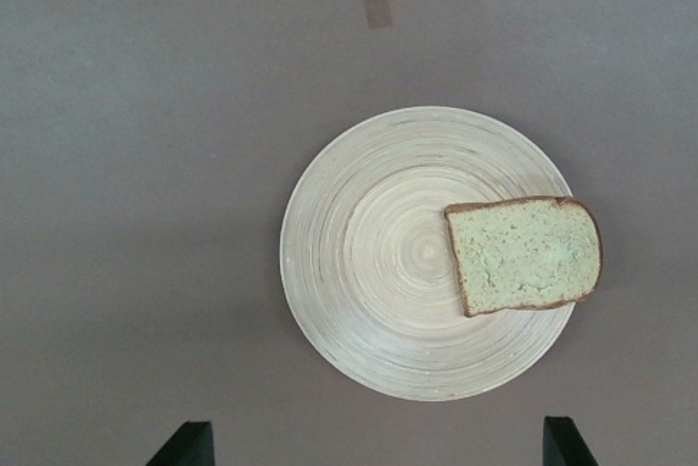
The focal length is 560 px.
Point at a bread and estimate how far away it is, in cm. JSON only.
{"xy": [524, 252], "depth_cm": 54.0}
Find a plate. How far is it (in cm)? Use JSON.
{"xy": [369, 273], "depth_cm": 58.3}
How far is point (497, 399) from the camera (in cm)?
62.3
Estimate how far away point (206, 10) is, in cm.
54.8
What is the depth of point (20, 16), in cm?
55.0
